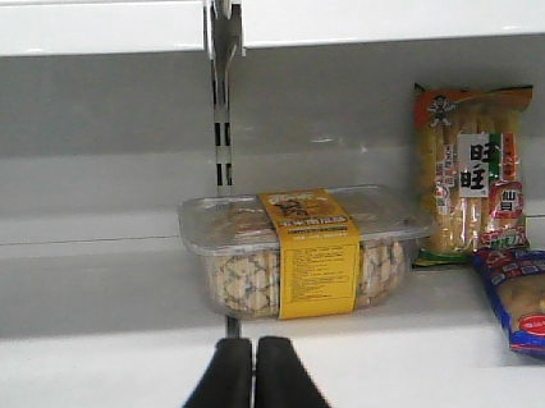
For the fingers to point straight at the shelf lip seen at 425,9, how much horizontal and vertical travel is needed?
Answer:
right 9.4 centimeters, up 6.0 centimeters
Would a 40 centimeters advance of the TCP along its approach vector fall short of the shelf lip seen at 425,9? Answer yes or no.
Answer:
no
